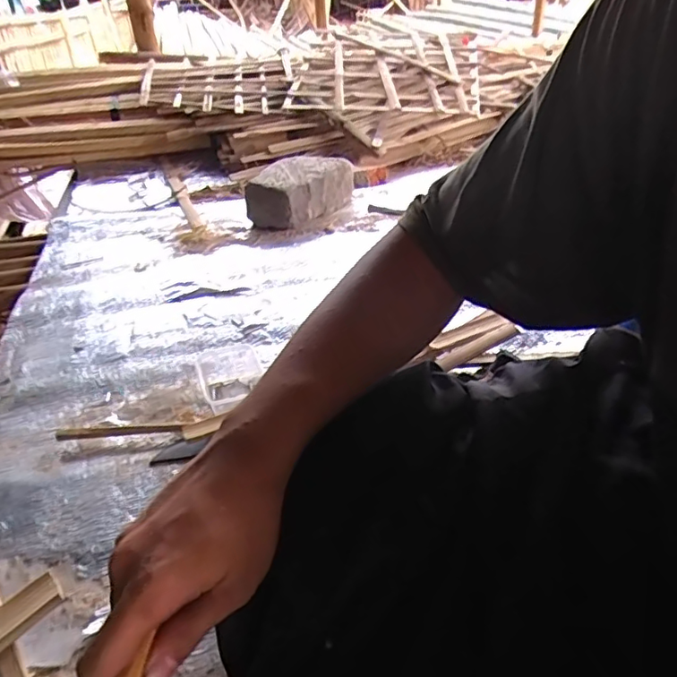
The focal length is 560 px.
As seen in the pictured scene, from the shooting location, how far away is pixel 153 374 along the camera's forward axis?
0.773 meters

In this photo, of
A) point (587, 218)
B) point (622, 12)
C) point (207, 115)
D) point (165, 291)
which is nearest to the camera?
point (622, 12)

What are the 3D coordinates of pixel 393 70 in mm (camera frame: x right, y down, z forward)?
(167, -815, 1688)

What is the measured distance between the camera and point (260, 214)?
3.739 ft

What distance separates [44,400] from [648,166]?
0.736 metres

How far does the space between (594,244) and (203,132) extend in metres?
1.503

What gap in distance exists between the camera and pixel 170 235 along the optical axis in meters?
1.145

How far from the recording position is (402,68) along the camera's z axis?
1.690 m

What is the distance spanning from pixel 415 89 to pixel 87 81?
3.373 feet

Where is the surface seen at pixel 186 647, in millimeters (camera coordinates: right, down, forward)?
(-77, 157, 282)

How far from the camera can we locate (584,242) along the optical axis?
0.323 metres

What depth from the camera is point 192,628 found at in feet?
0.929

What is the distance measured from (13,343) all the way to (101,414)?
0.844 ft

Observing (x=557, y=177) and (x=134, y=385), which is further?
(x=134, y=385)

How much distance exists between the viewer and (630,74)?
0.863 ft

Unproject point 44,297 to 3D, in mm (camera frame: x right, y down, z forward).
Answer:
(-510, -71, 962)

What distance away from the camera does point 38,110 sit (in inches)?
65.71

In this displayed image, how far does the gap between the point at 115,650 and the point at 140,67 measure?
189.8 centimetres

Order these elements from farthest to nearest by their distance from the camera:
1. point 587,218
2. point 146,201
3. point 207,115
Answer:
point 207,115
point 146,201
point 587,218

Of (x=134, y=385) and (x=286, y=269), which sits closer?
(x=134, y=385)

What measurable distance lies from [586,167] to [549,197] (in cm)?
2.8

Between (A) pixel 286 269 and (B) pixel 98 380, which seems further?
(A) pixel 286 269

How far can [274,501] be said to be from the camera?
1.044 feet
